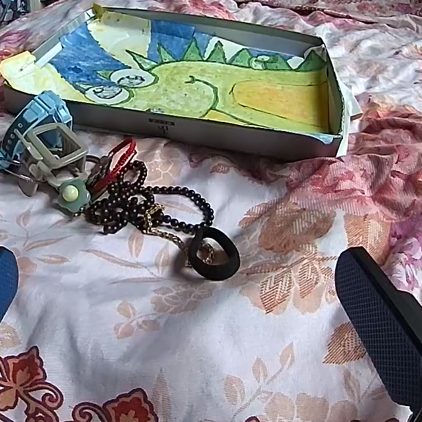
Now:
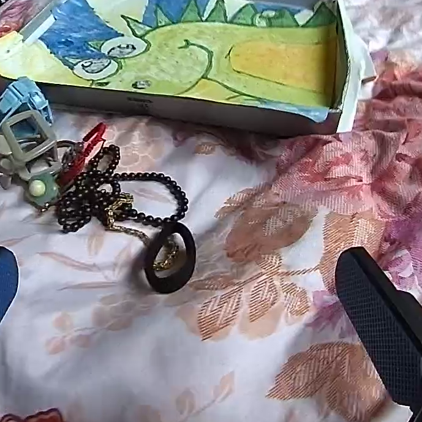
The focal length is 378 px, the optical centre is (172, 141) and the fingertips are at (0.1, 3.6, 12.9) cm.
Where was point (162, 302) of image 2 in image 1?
[221, 286]
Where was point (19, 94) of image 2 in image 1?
[46, 106]
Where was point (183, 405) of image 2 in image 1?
[258, 374]
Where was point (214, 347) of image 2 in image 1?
[276, 320]
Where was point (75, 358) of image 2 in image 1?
[148, 339]
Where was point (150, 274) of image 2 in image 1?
[199, 266]
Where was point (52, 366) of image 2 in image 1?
[128, 348]
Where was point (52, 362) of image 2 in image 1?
[126, 345]
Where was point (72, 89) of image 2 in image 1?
[95, 107]
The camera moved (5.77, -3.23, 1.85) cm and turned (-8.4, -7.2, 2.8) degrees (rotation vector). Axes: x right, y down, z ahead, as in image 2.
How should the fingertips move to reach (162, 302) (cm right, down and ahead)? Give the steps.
Match in image 1: (221, 286)
Lens distortion: noticeable, but triangulation still works here
With the camera's turn undone = (221, 286) rotated by (8.4, 7.2, -2.8) degrees = (273, 225)
Parallax in x = 273 - 162 = 111 px
Pixels from centre = 273 - 172 = 101 px
Depth = (focal length × move right - pixels from centre × move ahead) / parallax = (378 × 5.77 - 101 × 1.85) / 111 = (2181.06 - 186.85) / 111 = 1994.21 / 111 = 18.0 cm
Right of the camera ≈ -0.5 cm
Down from the camera ≈ 8.1 cm
From the fingertips = (right, down, depth) - fingertips = (-0.5, 8.1, 18.0) - (0.1, 3.6, 12.9) = (-0.6, 4.5, 5.1) cm
Between the fingers? no
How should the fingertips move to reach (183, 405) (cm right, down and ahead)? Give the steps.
Match in image 1: (258, 374)
Lens distortion: too large to triangulate
Estimated depth ≈ 13.3 cm
Right of the camera ≈ 0.5 cm
Down from the camera ≈ 11.3 cm
From the fingertips = (right, down, depth) - fingertips = (0.5, 11.3, 13.3) - (0.1, 3.6, 12.9) = (0.4, 7.7, 0.4) cm
Between the fingers? no
